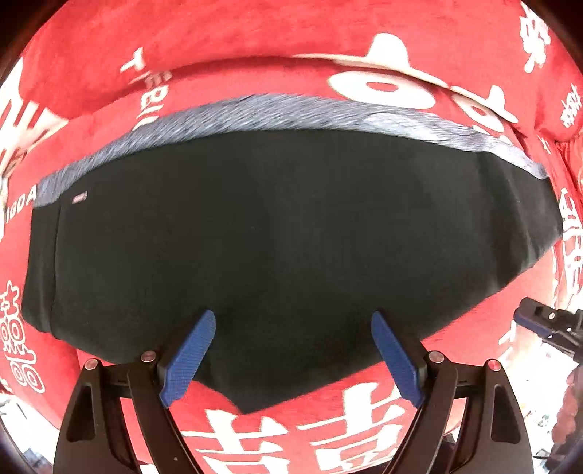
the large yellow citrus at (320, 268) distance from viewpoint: No large yellow citrus visible.
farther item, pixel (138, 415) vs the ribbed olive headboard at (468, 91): No ribbed olive headboard visible.
line length the black pants at (291, 233) to pixel (393, 175): 9.1 centimeters.
range to the grey-blue waistband at (277, 113): 14.9 centimeters.
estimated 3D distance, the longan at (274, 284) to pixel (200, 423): No longan in this image.
